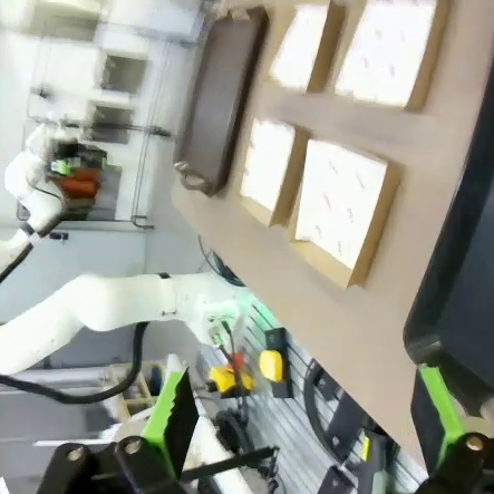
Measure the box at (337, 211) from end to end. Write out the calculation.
Actual size ≈ 14.8 cm
Endpoints: (319, 271), (356, 152)
Size in pixels = sqrt((356 - 319)^2 + (271 - 152)^2) = 125 px
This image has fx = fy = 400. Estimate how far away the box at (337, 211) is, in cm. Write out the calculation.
Depth = focal length * actual size / size in pixels = 400 * 14.8 / 125 = 47.4 cm
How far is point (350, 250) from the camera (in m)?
0.461
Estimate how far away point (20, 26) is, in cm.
272.5
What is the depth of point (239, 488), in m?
0.884
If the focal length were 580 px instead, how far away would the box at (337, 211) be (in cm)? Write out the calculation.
Depth = focal length * actual size / size in pixels = 580 * 14.8 / 125 = 68.7 cm
